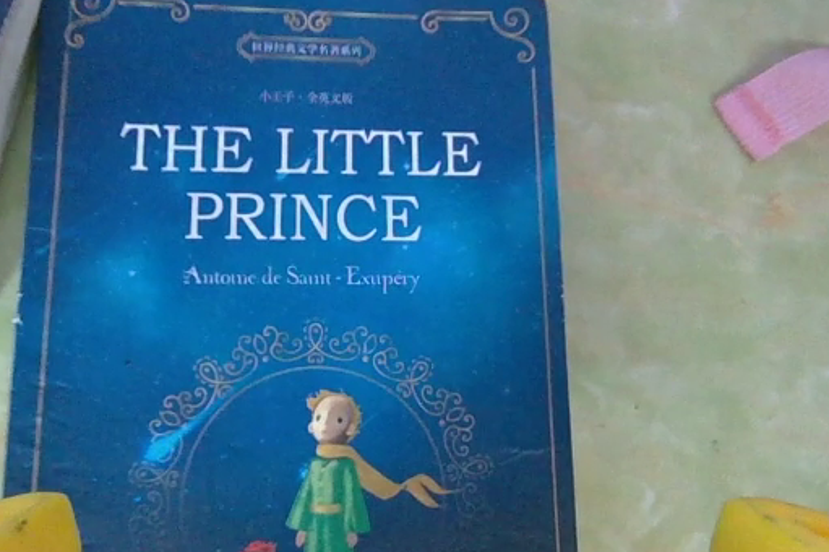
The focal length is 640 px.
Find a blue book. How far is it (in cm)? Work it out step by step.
Location: (297, 323)
Endpoints: (20, 325), (563, 325)
Apparent span = 563 − 20 = 543 px
Actual span ≈ 14.7 cm
Depth = focal length × actual span / apparent span = 640 × 14.7 / 543 = 17.3 cm
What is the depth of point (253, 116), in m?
0.181
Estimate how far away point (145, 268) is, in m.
0.170
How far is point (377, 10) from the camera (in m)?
0.191
